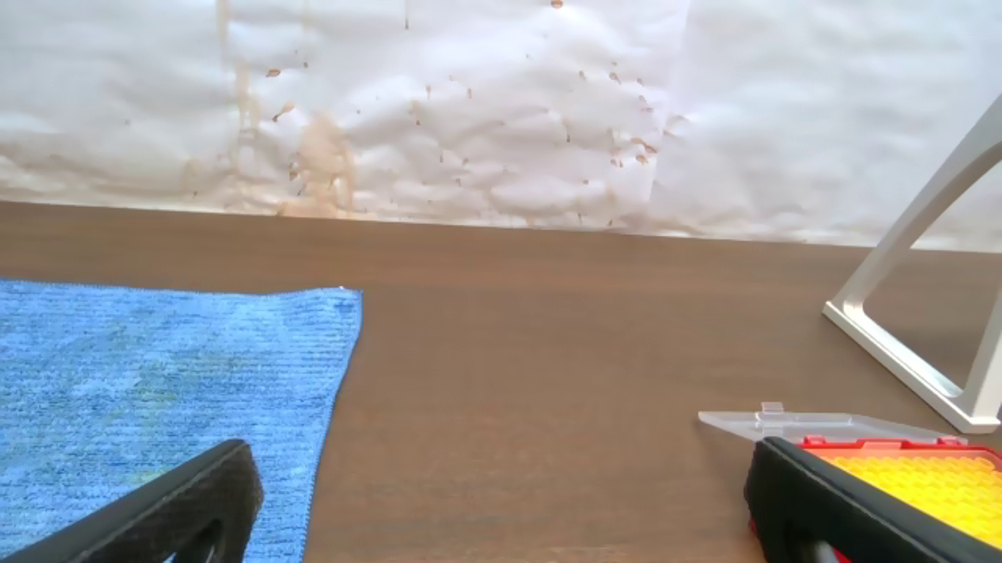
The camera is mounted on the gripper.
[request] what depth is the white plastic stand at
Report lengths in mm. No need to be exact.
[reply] 367 mm
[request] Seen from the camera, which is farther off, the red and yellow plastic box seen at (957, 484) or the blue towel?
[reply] the blue towel
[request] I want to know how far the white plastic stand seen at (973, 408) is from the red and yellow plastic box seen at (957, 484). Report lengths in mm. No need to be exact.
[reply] 157 mm
